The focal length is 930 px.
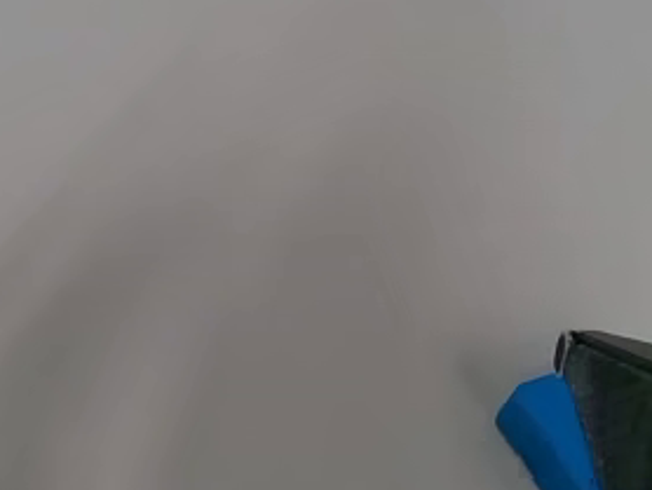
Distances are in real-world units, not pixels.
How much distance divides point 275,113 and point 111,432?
0.293ft

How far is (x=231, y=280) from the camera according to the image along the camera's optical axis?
0.569ft

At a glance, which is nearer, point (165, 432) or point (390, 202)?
point (165, 432)

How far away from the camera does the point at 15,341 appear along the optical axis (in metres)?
0.153

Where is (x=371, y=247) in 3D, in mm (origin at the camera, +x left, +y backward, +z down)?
(-9, -187, 1)

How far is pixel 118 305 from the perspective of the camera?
0.164 m

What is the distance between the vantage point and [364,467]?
0.504 ft

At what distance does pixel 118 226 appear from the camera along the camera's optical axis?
0.176 m

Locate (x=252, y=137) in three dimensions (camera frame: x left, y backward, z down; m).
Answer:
(0.016, -0.202, -0.023)

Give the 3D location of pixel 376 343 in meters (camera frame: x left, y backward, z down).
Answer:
(-0.009, -0.171, 0.018)

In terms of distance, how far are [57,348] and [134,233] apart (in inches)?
1.23

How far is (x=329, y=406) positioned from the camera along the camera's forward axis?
6.30 inches

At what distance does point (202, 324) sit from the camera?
16.5cm

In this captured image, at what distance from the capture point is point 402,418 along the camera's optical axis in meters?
0.162

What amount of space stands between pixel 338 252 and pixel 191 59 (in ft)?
0.212

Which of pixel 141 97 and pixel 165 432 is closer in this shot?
pixel 165 432

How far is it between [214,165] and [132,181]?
0.71 inches

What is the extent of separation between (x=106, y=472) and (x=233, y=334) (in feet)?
0.118

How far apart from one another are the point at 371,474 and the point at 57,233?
0.073m

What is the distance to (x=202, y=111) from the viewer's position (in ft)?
0.671
